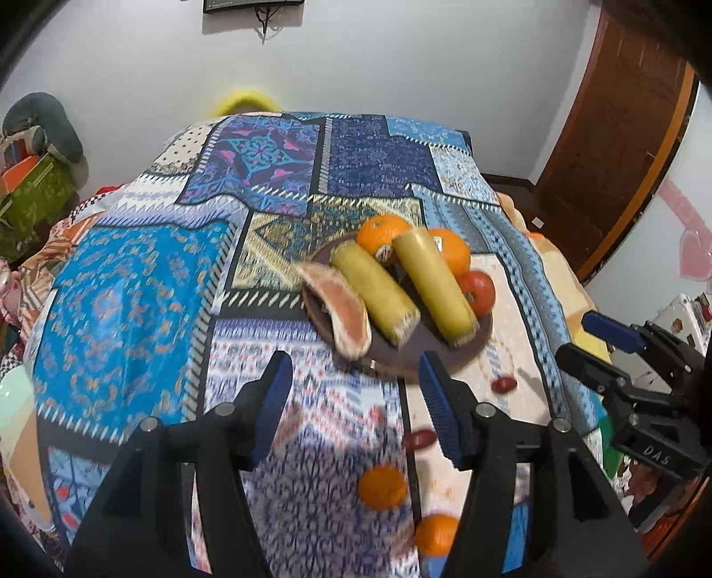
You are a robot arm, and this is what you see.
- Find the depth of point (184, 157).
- Approx. 13.6 inches.
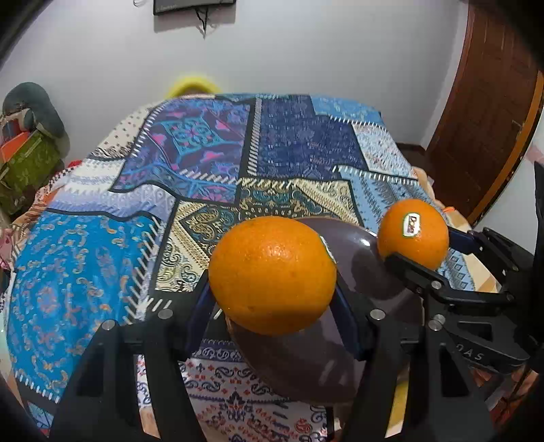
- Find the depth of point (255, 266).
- Approx. 3.2 inches.
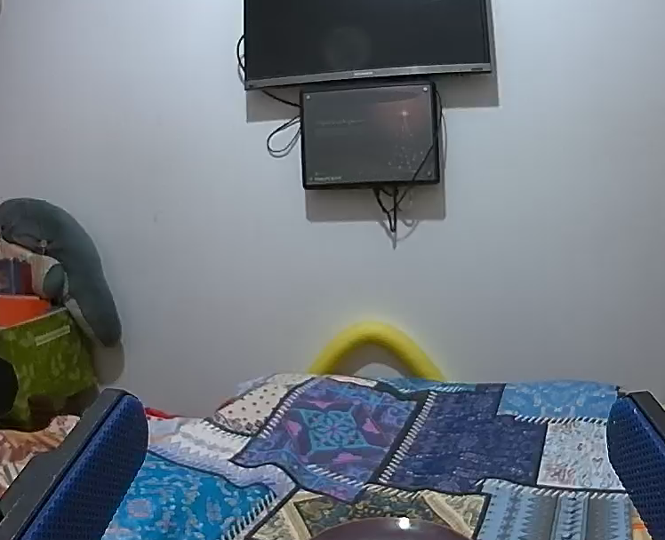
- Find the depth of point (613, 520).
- Approx. 20.7 inches.
